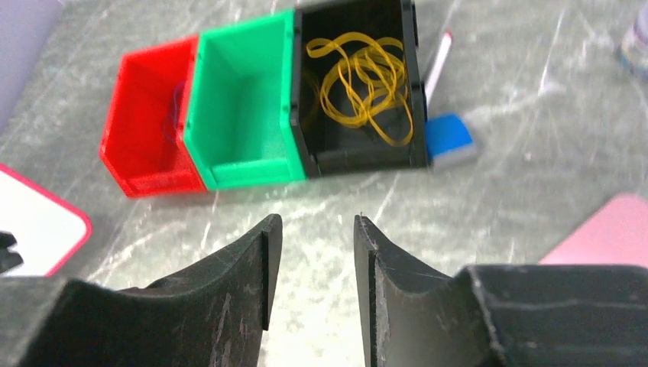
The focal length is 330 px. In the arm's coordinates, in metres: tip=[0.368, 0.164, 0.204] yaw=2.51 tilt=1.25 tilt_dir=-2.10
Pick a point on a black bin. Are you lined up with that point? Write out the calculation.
Black bin: pixel (416, 115)
Where the gripper would land if lowered straight down: (384, 268)
Gap right in the picture ≈ 0.046 m
Gap up in the picture ≈ 0.119 m
Picture right, in the arm's axes = (cos(yaw), sin(yaw)) = (cos(2.51), sin(2.51)) = (-0.807, 0.590)
Picture up, in the arm's axes = (-sin(yaw), cos(yaw)) = (-0.590, -0.807)
Move = gap right * picture right + gap up * picture up = 0.046 * (-0.807, 0.590) + 0.119 * (-0.590, -0.807) = (-0.107, -0.069) m
Target = tip + move = (0.368, 0.164) + (-0.107, -0.069) = (0.261, 0.095) m
Length of the move = sqrt((-0.107)^2 + (-0.069)^2) = 0.127 m
Lined up (within 0.02 m)? 0.127 >= 0.02, so no
